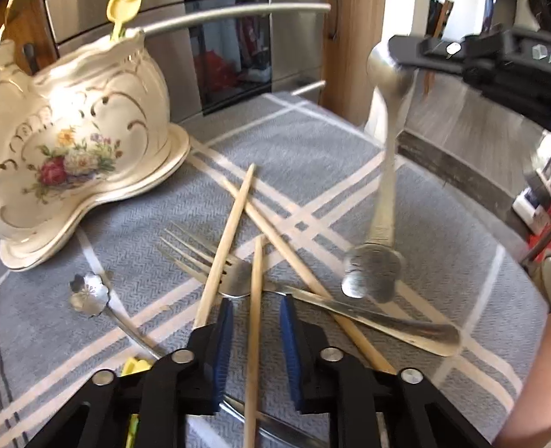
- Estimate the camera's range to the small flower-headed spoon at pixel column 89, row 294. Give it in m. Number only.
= 0.127
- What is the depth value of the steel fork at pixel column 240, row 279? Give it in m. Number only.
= 0.145
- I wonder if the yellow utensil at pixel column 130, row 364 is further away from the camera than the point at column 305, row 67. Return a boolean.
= False
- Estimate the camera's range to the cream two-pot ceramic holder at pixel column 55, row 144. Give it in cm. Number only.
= 10.8
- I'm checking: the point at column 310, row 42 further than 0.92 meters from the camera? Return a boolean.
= False
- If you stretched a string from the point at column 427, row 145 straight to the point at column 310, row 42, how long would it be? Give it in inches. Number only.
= 37.7
